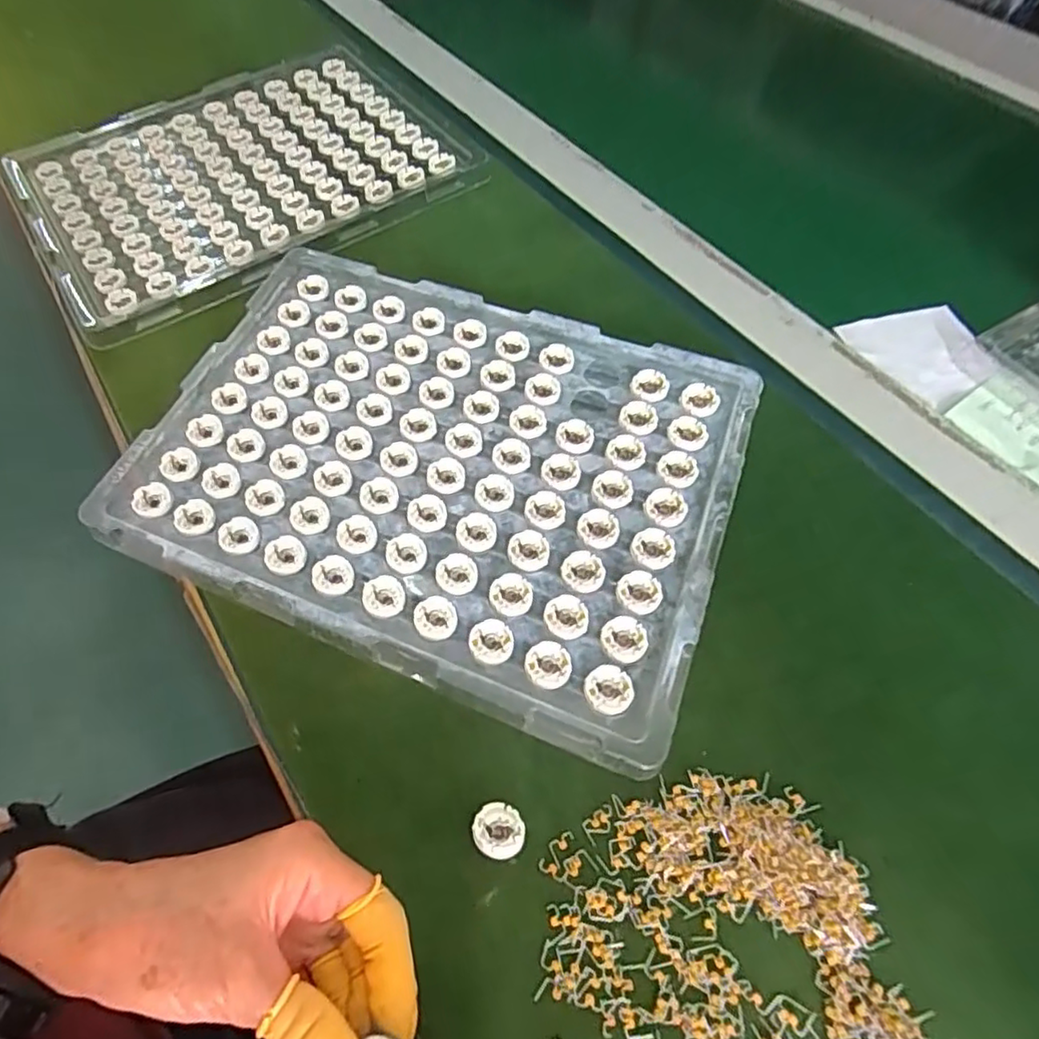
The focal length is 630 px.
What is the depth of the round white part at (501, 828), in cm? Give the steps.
Endpoints: (498, 801), (498, 862)
Actual size ~ 2.8 cm
Size in pixels = 862 - 801 = 61 px
Depth = focal length * actual size / size in pixels = 630 * 2.8 / 61 = 28.9 cm
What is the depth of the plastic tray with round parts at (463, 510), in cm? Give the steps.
Endpoints: (81, 505), (691, 669)
Actual size ~ 38.5 cm
Size in pixels = sqrt((691 - 81)**2 + (669 - 505)**2) = 632 px
Depth = focal length * actual size / size in pixels = 630 * 38.5 / 632 = 38.4 cm
